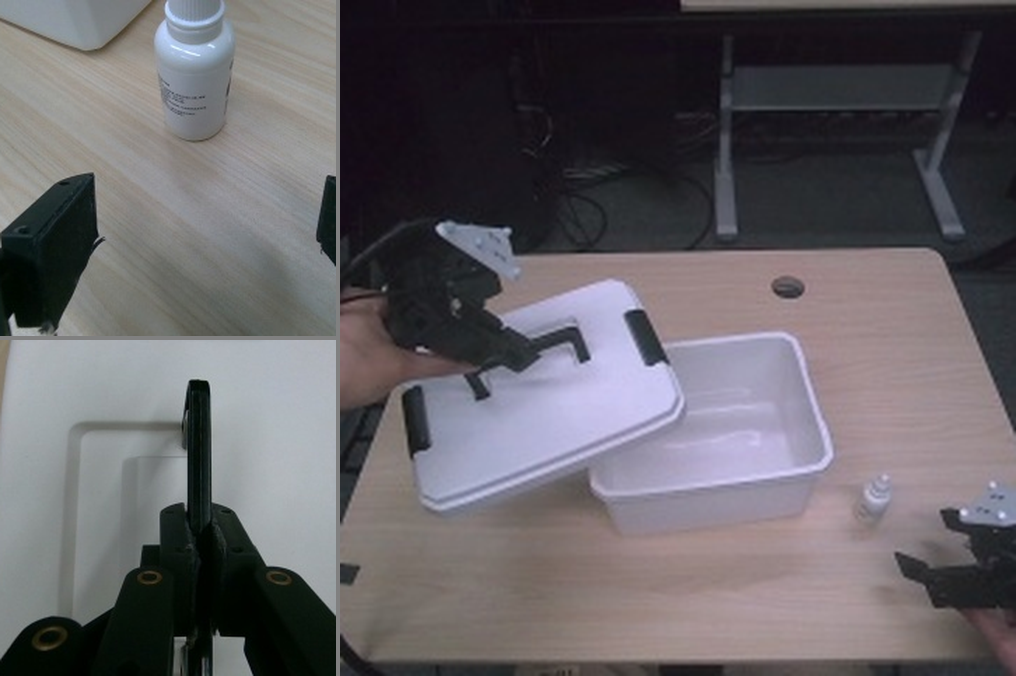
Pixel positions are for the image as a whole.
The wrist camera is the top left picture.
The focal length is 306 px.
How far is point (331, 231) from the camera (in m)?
0.089
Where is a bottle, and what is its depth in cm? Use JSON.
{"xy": [194, 75], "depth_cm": 11.4}
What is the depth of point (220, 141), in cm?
15.1
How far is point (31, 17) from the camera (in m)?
0.177
